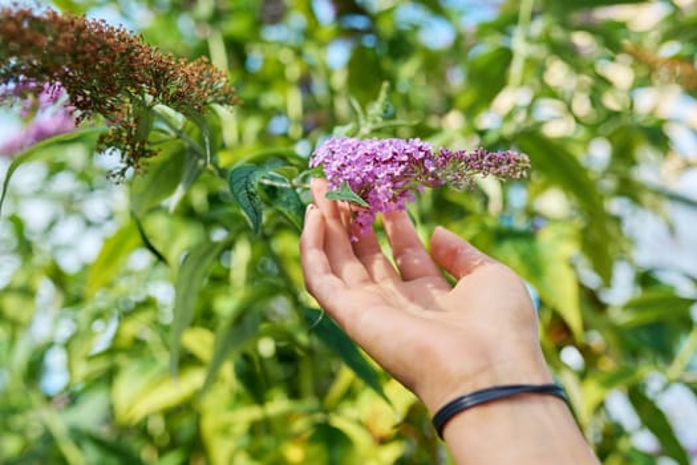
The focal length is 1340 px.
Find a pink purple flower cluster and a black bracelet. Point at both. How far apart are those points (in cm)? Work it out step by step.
Pink purple flower cluster: pixel (405, 169), depth ~ 63.2 cm
Black bracelet: pixel (489, 397), depth ~ 60.4 cm
Difference in the image plane ~ 11.1 cm
Depth difference = 63.2 - 60.4 = 2.8 cm
Total distance = sqrt(difference in the image plane**2 + depth difference**2) = sqrt(11.1**2 + 2.8**2) = 11.4 cm
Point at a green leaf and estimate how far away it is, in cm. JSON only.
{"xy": [579, 190], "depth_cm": 94.0}
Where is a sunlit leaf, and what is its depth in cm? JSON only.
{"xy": [190, 291], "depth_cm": 75.1}
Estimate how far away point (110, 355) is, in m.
1.10
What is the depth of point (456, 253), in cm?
69.8
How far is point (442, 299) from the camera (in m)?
0.68
